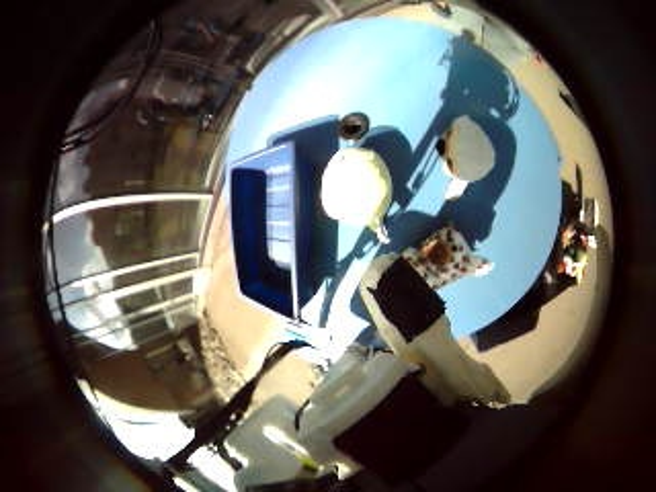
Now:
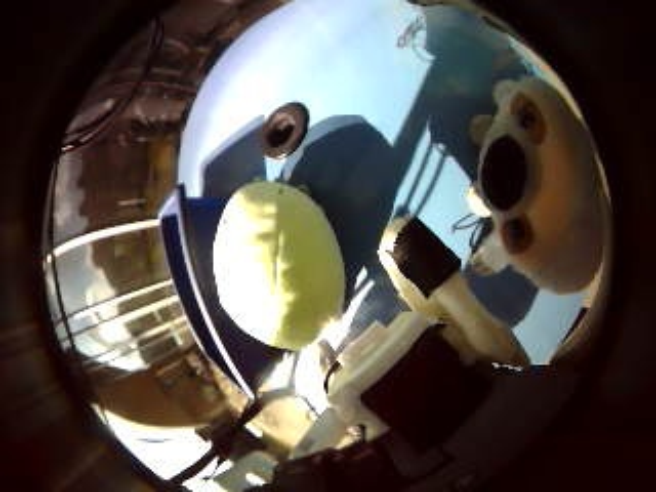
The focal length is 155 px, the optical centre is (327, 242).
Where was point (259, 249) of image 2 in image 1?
[371, 164]
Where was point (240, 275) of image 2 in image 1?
[361, 173]
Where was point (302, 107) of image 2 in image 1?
[365, 116]
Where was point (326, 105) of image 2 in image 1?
[379, 115]
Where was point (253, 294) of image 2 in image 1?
[366, 179]
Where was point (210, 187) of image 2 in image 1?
hidden
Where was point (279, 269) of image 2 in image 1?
[379, 171]
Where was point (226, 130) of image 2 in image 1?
[301, 115]
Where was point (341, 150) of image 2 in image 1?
[387, 142]
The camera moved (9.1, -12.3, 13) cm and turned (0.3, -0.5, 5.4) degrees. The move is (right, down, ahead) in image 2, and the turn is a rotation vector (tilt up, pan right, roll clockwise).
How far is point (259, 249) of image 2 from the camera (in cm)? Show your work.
In image 1: (371, 164)
Lens distortion: too large to triangulate
Depth ≈ 7.8 cm
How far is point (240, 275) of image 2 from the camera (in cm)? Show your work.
In image 1: (361, 173)
Lens distortion: too large to triangulate
Depth ≈ 8.2 cm
